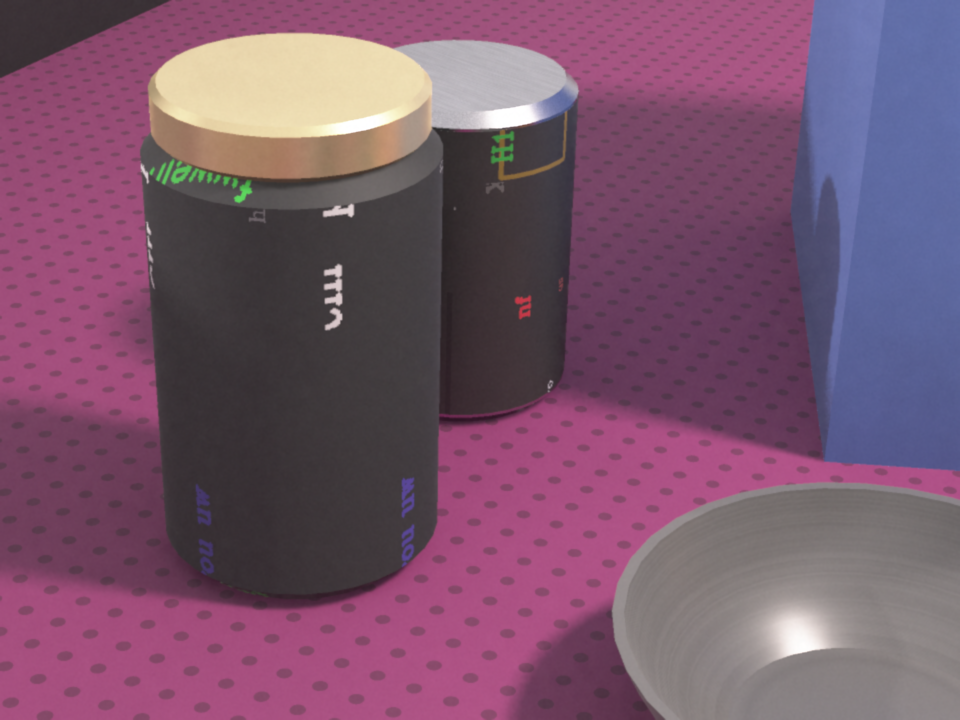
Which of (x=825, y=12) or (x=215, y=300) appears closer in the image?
(x=215, y=300)

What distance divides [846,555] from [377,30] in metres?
0.53

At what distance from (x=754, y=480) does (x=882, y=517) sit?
7.8cm

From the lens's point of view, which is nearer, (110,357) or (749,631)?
(749,631)

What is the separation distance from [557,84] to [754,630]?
18.8cm

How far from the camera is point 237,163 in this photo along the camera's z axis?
0.47 m

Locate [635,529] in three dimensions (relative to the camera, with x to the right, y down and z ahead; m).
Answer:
(0.047, 0.052, 0.567)

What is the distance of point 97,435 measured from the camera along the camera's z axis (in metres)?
0.61

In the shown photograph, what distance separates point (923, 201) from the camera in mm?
558

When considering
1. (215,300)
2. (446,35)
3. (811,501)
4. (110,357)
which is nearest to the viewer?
(215,300)

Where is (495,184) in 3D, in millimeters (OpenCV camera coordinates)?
(5, -54, 577)

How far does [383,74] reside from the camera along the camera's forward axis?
0.50 metres

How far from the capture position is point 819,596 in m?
0.52

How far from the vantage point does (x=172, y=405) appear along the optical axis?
513 mm

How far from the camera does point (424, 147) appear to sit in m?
0.49

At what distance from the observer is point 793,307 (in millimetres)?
701

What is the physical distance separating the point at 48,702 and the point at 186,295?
113 mm

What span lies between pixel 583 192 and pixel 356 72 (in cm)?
30.4

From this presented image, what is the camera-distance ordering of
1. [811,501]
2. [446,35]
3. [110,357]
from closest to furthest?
[811,501]
[110,357]
[446,35]

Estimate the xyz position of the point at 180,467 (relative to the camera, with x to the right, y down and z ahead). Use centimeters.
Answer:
(-8.4, 3.0, 52.1)

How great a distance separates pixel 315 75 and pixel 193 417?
0.10 metres

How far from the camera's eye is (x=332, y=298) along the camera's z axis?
48.1 cm
